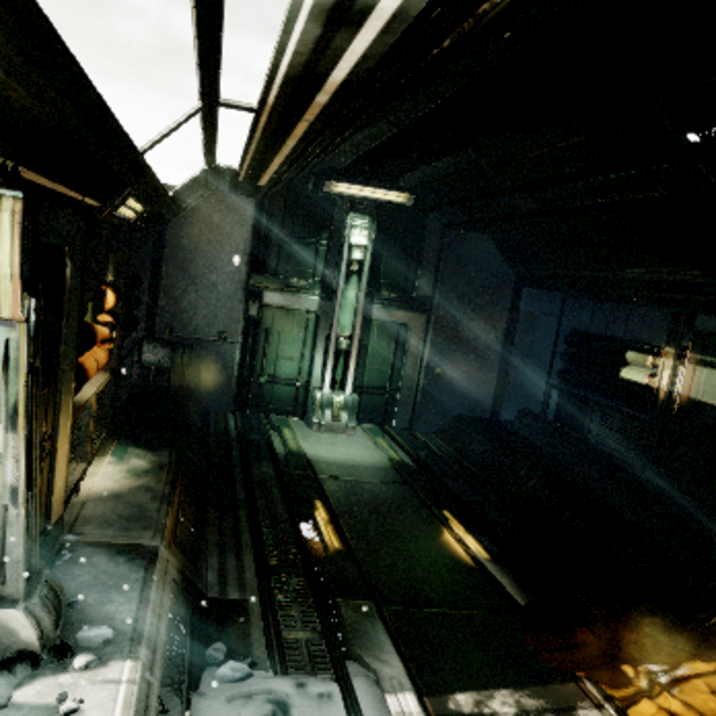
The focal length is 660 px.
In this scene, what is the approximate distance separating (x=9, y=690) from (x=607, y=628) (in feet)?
16.4

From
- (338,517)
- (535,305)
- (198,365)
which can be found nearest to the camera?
(338,517)

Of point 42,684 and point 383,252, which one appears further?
point 383,252

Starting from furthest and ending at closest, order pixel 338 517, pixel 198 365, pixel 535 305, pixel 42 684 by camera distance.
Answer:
pixel 535 305, pixel 198 365, pixel 338 517, pixel 42 684

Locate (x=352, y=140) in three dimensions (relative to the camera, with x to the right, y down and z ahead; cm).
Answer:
(-10, -294, 905)

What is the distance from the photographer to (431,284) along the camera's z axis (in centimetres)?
1304

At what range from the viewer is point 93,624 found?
13.6 ft

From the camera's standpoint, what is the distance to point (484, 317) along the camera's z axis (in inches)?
527

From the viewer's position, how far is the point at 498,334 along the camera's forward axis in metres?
13.5

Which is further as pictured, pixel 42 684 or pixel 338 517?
pixel 338 517

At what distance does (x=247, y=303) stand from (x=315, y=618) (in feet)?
25.4

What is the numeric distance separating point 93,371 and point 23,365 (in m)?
3.62

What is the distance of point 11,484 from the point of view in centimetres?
340

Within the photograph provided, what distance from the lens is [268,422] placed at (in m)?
12.5

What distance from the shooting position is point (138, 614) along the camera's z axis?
14.3 feet

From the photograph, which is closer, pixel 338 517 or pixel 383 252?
pixel 338 517

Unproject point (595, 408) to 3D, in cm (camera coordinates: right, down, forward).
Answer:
(423, 93, 1216)

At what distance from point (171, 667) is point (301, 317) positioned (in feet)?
29.1

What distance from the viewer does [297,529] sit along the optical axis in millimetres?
7322

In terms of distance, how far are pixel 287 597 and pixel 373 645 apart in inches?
38.9

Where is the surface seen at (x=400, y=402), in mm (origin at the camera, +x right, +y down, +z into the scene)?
(802, 911, 13270)

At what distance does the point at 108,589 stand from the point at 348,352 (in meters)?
8.30

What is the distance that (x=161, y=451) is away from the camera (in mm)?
7986
